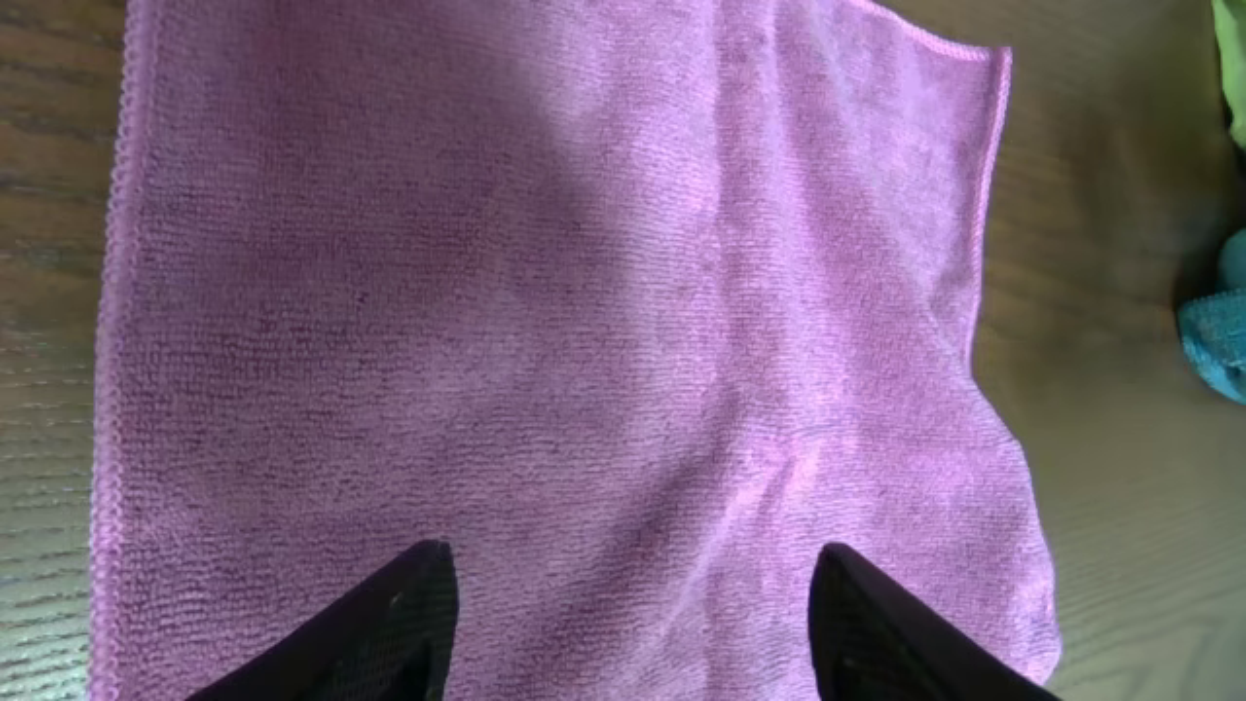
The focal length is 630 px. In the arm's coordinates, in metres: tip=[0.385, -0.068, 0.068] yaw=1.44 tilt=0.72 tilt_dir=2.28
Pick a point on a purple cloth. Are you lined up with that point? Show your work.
Purple cloth: at (542, 285)
Spot straight below the gripper: (471, 495)
Error right in the picture: about 0.017 m
Error up in the picture: about 0.056 m
Picture right, in the arm's axes = (cos(yaw), sin(yaw)) = (cos(1.44), sin(1.44)) = (0.130, 0.991)
Picture up, in the arm's axes = (-sin(yaw), cos(yaw)) = (-0.991, 0.130)
Move = error right * picture right + error up * picture up = 0.017 * (0.130, 0.991) + 0.056 * (-0.991, 0.130) = (-0.053, 0.024) m
New position = tip + move = (0.385, -0.068) + (-0.053, 0.024) = (0.332, -0.044) m
Distance to move = sqrt((-0.053)^2 + 0.024^2) = 0.058 m
Lined up (within 0.02 m)? 0.058 >= 0.02, so no
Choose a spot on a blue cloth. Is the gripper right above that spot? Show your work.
Blue cloth: at (1213, 314)
Spot straight below the gripper: (471, 495)
Error right in the picture: about 0.408 m
Error up in the picture: about 0.072 m
Picture right, in the arm's axes = (cos(yaw), sin(yaw)) = (cos(1.44), sin(1.44)) = (0.130, 0.991)
Picture up, in the arm's axes = (-sin(yaw), cos(yaw)) = (-0.991, 0.130)
Move = error right * picture right + error up * picture up = 0.408 * (0.130, 0.991) + 0.072 * (-0.991, 0.130) = (-0.018, 0.414) m
New position = tip + move = (0.385, -0.068) + (-0.018, 0.414) = (0.367, 0.346) m
Distance to move = sqrt((-0.018)^2 + 0.414^2) = 0.414 m
Lined up (within 0.02 m)? 0.414 >= 0.02, so no
